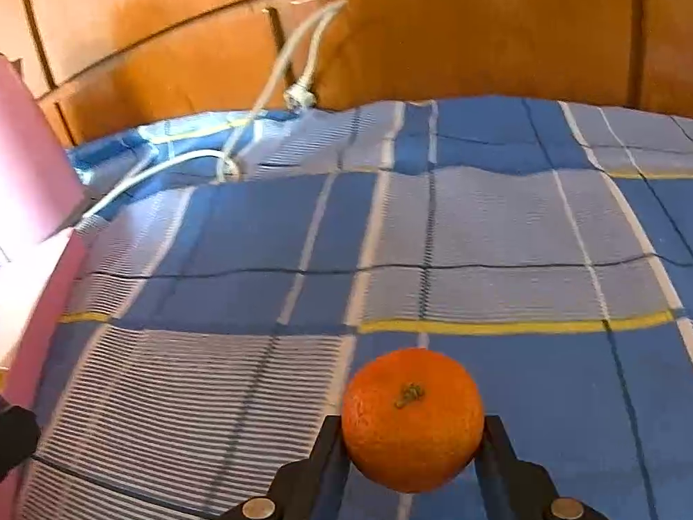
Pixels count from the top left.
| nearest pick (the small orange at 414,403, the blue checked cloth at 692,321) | small orange |
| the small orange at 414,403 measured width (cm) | 3.6 |
